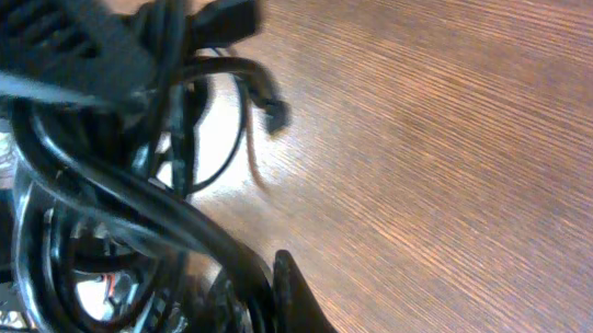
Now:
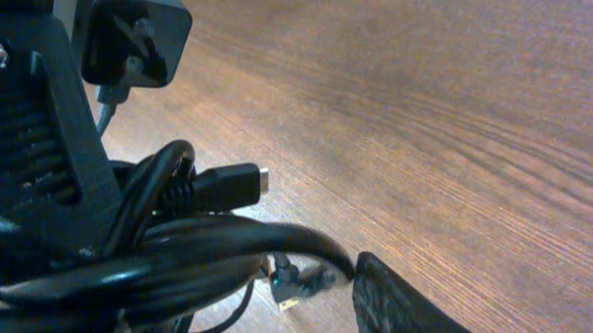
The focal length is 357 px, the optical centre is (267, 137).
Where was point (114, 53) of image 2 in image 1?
out of view
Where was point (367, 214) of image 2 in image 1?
[375, 49]
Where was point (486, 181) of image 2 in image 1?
out of view
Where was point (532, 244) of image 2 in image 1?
[567, 34]
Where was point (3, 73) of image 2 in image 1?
moved
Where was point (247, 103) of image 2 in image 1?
out of view
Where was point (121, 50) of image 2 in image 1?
out of view
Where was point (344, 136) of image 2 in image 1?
out of view
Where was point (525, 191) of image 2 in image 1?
out of view
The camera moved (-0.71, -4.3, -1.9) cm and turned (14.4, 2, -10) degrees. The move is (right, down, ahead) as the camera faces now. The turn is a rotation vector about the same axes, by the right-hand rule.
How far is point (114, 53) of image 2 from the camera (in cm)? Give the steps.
Match in image 1: out of view, so can't triangulate
Depth ≈ 15.2 cm
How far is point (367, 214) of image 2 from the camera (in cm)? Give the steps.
Match in image 1: (375, 49)
Lens distortion: small
Without the rotation = (375, 49) rotated by (-14.4, -2, 10) degrees = (365, 159)
Disparity in y = 159 - 214 = -55 px
Pixels from centre = 159 - 137 = 22 px
Depth = (focal length * move down - pixels from centre * move ahead) / disparity = (357 * (-4.3) - 22 * (-1.9)) / (-55) = (-1535.1 - (-41.8)) / (-55) = -1493.3 / (-55) = 27.2 cm
